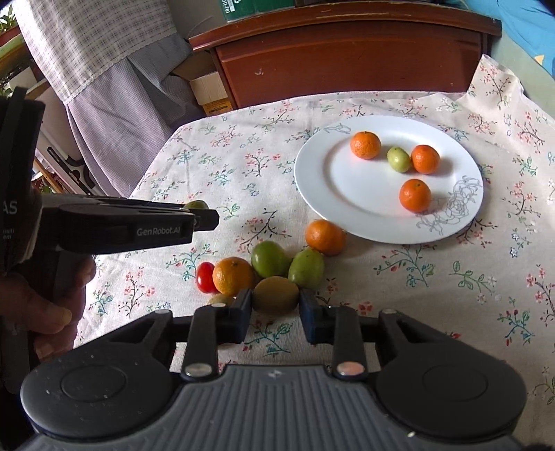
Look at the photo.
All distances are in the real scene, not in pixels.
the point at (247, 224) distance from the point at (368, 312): 0.146 m
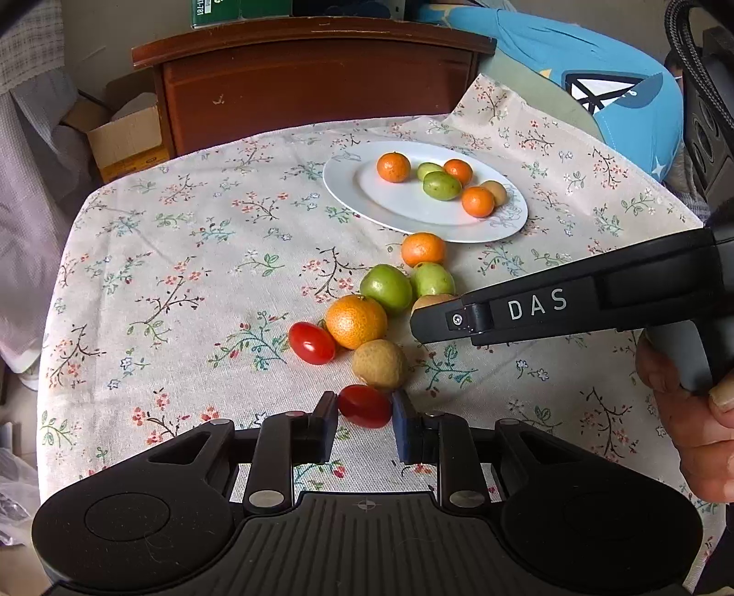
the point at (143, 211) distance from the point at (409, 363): 0.304 m
